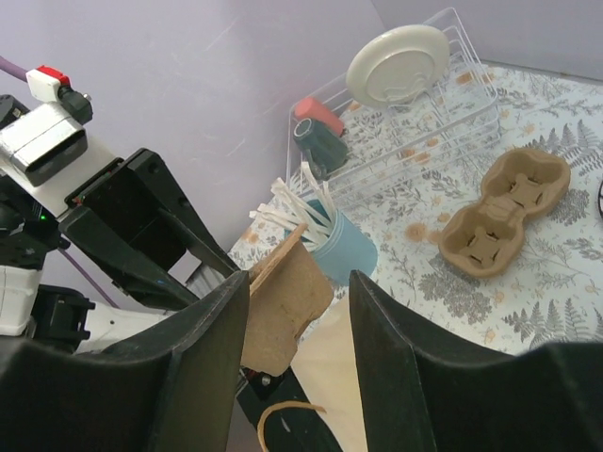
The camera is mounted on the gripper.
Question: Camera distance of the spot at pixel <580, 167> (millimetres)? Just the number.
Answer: 562

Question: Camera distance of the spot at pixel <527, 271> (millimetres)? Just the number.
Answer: 543

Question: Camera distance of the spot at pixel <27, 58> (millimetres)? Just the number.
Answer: 594

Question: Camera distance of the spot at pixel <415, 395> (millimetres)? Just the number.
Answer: 62

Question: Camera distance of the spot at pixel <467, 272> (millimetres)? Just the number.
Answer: 532

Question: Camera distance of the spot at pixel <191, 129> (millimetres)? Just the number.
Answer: 789

